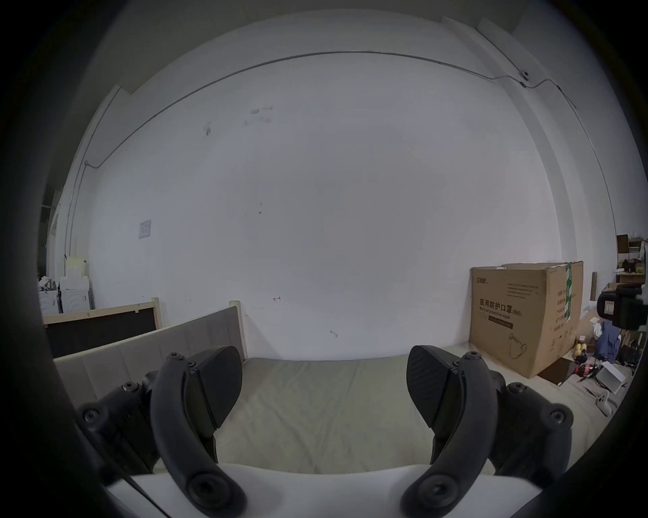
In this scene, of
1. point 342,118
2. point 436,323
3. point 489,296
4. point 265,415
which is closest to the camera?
point 265,415

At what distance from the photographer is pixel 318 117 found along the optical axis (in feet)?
3.738

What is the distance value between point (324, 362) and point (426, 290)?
74.1 cm

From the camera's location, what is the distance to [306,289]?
43.46 inches

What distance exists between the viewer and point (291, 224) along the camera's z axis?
1125 mm

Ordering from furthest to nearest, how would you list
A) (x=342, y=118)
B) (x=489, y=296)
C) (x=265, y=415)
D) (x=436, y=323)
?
(x=342, y=118) > (x=436, y=323) > (x=489, y=296) > (x=265, y=415)

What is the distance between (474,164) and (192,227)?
215.4 centimetres

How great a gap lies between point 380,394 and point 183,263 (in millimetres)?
1497

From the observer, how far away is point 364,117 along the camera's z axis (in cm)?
110.9

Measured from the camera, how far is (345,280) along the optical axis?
108.5 cm

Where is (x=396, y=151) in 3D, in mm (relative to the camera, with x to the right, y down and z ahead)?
(479, -715, 1082)

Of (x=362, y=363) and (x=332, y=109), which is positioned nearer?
(x=362, y=363)

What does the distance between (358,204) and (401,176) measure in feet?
1.141

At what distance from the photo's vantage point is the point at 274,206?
3.741 ft

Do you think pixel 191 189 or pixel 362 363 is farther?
pixel 191 189

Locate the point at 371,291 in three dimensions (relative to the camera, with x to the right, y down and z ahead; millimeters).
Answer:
(270, 185, 1070)

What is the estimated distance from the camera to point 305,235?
1115 mm

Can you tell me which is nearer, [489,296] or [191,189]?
[489,296]

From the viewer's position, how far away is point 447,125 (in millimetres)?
1044

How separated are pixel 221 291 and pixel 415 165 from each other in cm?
153.9

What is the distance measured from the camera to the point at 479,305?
35.88 inches

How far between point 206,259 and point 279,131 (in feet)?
3.455

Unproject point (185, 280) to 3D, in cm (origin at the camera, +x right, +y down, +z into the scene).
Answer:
(-103.2, 15.2, 118.2)
